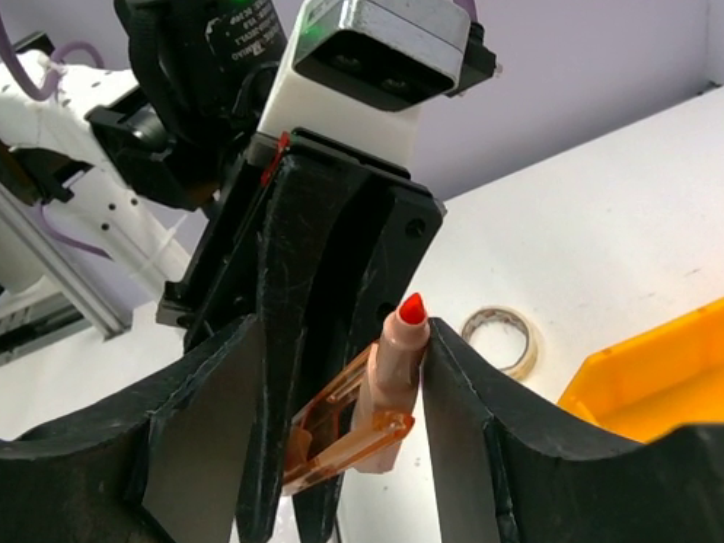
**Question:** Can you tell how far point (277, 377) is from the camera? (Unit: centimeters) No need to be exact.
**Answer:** Around 18 cm.

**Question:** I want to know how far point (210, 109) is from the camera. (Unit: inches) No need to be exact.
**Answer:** Around 10 in.

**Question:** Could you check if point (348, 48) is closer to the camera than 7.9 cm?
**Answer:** Nope.

